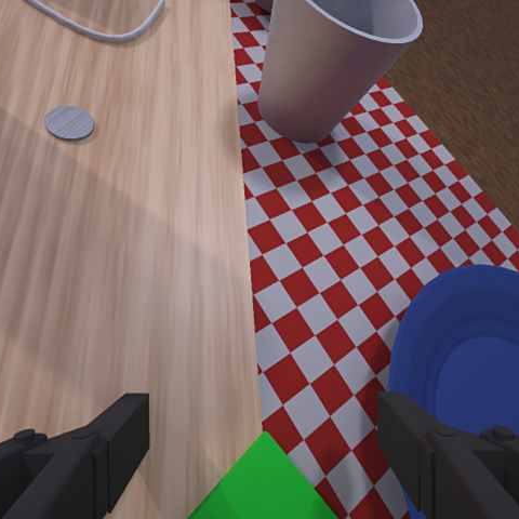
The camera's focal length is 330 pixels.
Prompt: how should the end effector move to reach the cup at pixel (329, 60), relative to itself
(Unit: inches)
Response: That's 1.2 in right, 6.0 in up and 1.5 in forward.

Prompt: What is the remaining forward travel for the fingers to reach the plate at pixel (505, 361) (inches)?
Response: Roughly 2.6 in.

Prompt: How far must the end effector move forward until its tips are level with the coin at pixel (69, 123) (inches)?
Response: I'd say 1.9 in.

